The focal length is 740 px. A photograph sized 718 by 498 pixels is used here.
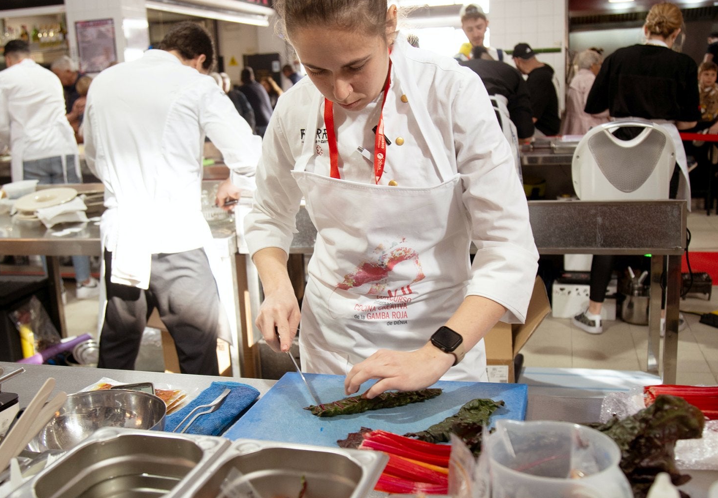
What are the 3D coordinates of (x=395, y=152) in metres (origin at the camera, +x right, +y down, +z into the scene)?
(0.08, -0.21, 1.60)

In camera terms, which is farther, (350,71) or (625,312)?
(625,312)

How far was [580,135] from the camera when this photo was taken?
7.21 m

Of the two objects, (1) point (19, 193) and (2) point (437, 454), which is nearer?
(2) point (437, 454)

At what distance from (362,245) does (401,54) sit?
421 mm

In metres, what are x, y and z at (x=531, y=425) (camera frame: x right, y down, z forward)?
(0.23, 0.23, 1.00)

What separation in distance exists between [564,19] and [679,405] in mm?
6742

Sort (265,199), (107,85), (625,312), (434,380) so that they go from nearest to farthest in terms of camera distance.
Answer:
1. (434,380)
2. (265,199)
3. (107,85)
4. (625,312)

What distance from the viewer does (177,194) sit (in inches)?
119

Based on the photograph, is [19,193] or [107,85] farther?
[19,193]

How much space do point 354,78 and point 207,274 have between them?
1830 millimetres

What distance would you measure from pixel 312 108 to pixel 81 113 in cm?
574

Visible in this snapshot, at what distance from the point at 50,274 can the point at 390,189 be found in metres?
3.19

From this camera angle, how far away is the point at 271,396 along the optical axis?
158 centimetres

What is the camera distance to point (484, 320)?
144 centimetres

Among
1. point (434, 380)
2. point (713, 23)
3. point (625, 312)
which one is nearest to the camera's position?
point (434, 380)

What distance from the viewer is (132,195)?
3.00m

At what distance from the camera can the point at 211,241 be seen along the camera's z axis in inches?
124

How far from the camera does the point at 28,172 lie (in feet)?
18.8

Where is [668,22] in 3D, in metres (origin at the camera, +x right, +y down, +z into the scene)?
(1.97, -1.45, 4.87)

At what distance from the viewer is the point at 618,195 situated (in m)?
4.10

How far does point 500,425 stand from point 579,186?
3349mm

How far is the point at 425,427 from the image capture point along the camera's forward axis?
1.43 meters
